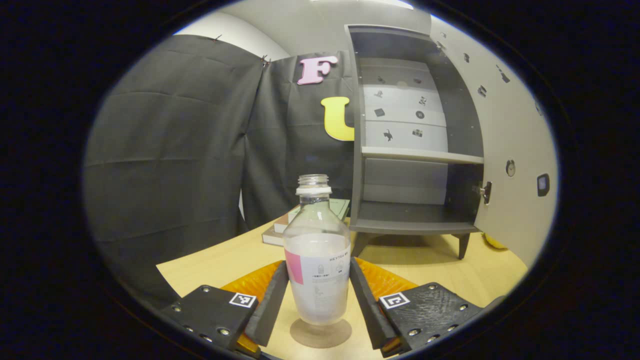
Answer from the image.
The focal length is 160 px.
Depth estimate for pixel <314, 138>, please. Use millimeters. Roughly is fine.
888 mm
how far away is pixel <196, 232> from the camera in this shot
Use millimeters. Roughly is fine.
678 mm
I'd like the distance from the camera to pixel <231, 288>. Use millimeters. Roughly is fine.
77 mm
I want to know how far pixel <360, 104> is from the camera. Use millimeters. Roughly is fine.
356 mm
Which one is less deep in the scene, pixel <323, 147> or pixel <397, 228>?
pixel <397, 228>
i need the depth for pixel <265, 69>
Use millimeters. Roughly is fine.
1003 mm
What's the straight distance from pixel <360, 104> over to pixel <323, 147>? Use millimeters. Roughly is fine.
526 mm
